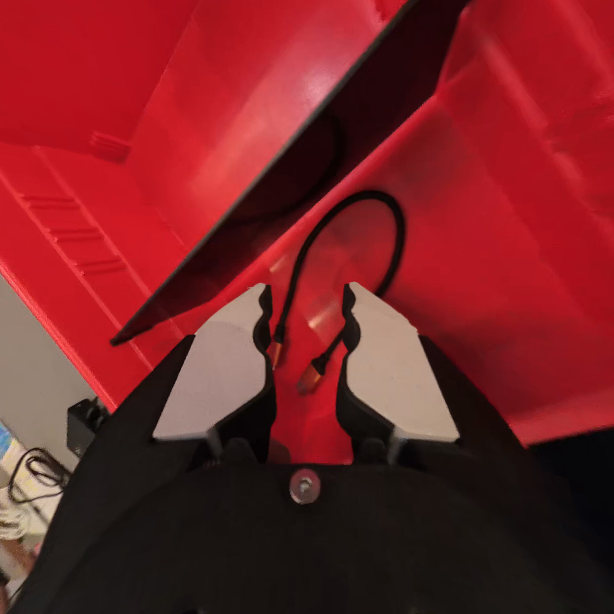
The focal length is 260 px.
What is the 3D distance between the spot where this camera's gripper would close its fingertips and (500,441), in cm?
10.3

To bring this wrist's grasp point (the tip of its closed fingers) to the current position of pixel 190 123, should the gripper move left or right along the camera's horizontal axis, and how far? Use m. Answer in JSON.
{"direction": "left", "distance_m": 0.079}

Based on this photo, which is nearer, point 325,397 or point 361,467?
point 361,467

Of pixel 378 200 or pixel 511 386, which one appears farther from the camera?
pixel 378 200

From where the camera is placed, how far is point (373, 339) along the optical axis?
0.294 feet

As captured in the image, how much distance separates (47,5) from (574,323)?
0.968ft

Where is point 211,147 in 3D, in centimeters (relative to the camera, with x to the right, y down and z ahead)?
(-6.4, -10.7, 17.4)

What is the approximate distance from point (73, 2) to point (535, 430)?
287 mm

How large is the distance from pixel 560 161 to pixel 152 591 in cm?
14.1

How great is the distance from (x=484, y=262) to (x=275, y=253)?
0.127 metres

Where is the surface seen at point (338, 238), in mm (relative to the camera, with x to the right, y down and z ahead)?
(20, -43, 163)

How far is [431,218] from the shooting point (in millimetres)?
142

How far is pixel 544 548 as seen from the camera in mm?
45

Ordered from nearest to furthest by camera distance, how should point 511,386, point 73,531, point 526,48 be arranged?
point 73,531 < point 526,48 < point 511,386

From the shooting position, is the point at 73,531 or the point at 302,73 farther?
the point at 302,73

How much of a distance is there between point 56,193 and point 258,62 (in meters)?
0.145

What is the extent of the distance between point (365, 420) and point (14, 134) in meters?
0.241

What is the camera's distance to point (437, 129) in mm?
128

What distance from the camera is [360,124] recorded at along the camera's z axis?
9.7 centimetres

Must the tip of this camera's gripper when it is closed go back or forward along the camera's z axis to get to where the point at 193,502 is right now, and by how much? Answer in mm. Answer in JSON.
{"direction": "back", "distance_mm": 96}

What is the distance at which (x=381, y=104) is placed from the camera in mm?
94

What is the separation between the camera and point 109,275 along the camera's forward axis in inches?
6.23

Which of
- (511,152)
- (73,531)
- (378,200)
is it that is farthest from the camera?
(378,200)

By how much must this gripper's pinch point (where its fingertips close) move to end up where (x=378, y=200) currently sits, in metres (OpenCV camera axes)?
(0.041, -0.051, 0.006)

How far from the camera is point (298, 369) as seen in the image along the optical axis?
0.688ft

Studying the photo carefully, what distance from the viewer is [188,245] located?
20.7cm

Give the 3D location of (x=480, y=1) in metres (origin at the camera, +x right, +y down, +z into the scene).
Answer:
(0.047, -0.082, 0.069)
